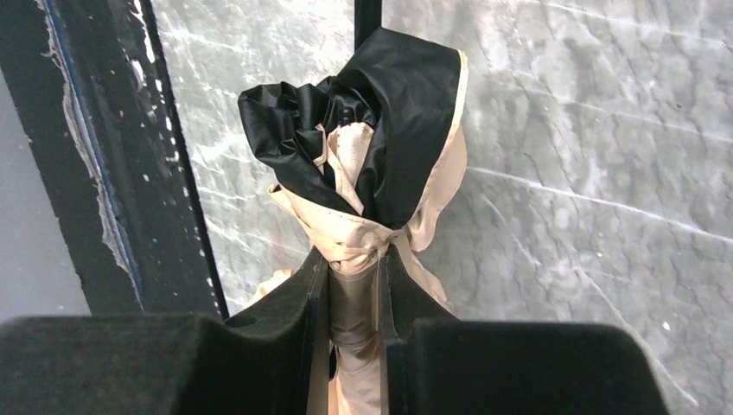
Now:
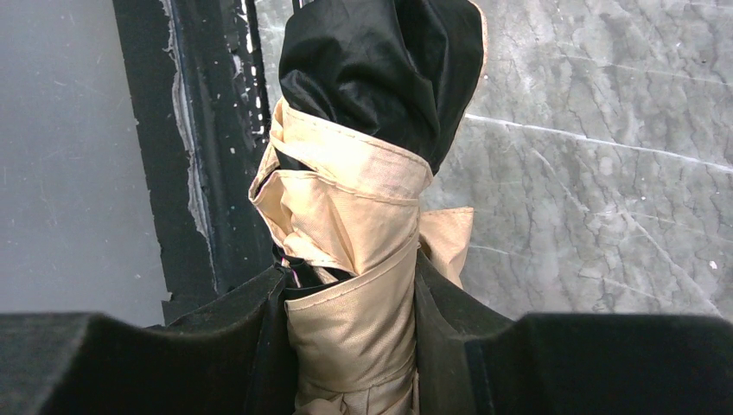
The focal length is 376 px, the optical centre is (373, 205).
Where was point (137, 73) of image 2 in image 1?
[17, 79]
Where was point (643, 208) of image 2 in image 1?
[598, 265]
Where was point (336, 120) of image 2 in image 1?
moved
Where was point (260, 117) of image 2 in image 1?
[173, 141]
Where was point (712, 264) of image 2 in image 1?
[665, 325]
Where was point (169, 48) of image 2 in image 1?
[52, 53]
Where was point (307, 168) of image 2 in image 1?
moved
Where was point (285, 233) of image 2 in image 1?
moved
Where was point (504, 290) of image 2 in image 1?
hidden
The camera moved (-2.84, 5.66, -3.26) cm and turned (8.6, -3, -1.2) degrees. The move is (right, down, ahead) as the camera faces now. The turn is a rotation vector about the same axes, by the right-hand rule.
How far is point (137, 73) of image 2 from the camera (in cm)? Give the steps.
Same point in image 1: (17, 79)
Lens distortion: small
Without the rotation = (17, 79) rotated by (-8.6, 3, 1.2) degrees = (67, 137)
Disparity in x = 67 - 137 = -70 px
Pixels from centre = 67 - 373 = -306 px
Depth = (focal length * move right - pixels from centre * move ahead) / disparity = (376 * (-2.84) - (-306) * (-3.26)) / (-70) = (-1067.84 - 997.56) / (-70) = -2065.4 / (-70) = 29.5 cm
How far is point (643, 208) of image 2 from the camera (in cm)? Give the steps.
Same point in image 1: (598, 265)
Lens distortion: small
Without the rotation = (598, 265) rotated by (-8.6, 3, 1.2) degrees = (633, 333)
Disparity in y = 333 - 208 = 125 px
Pixels from centre = 333 - 205 = 128 px
Depth = (focal length * move down - pixels from centre * move ahead) / disparity = (376 * 5.66 - 128 * (-3.26)) / 125 = (2128.16 - (-417.28)) / 125 = 2545.44 / 125 = 20.4 cm
